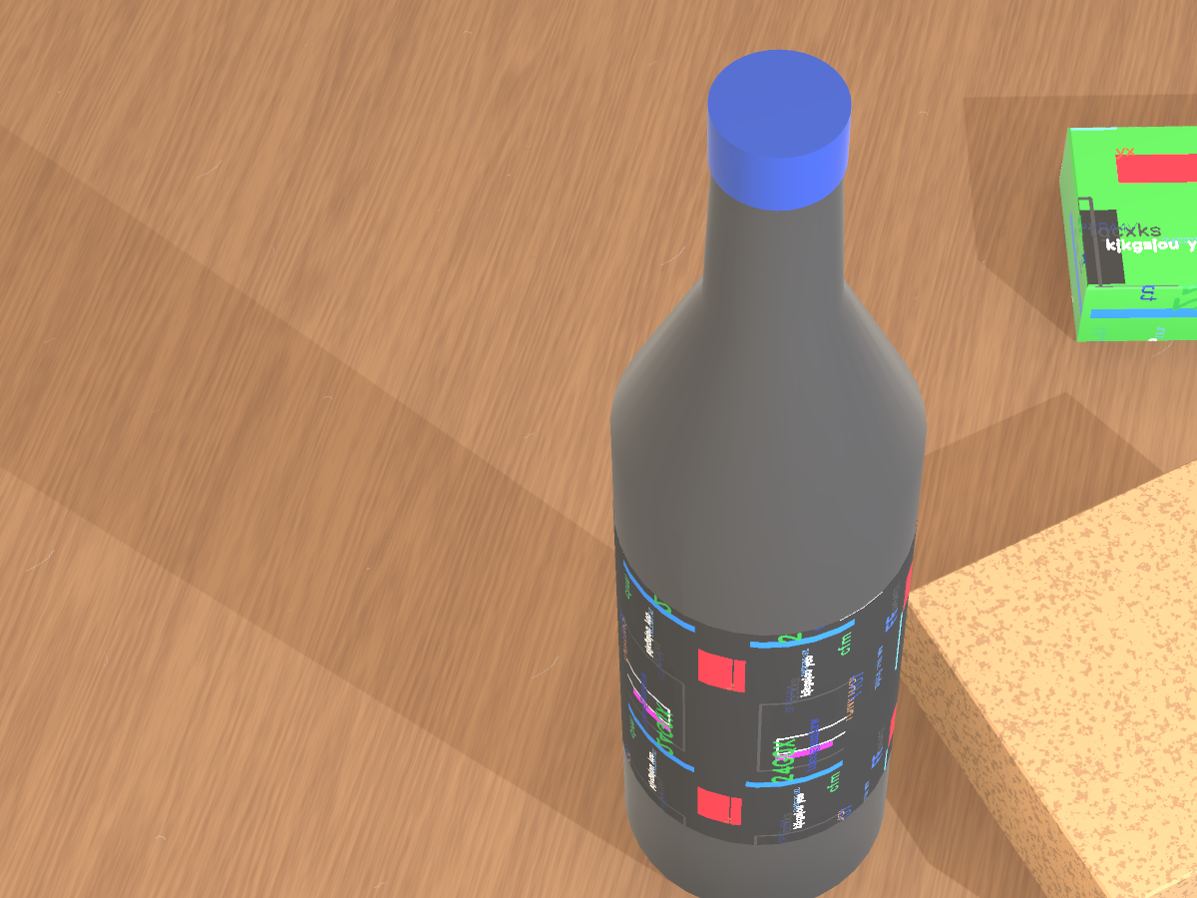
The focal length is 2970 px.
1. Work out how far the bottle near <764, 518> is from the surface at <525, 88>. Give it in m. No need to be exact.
0.37 m
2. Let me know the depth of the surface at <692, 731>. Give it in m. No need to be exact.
0.77 m
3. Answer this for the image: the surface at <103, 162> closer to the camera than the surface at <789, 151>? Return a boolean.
False
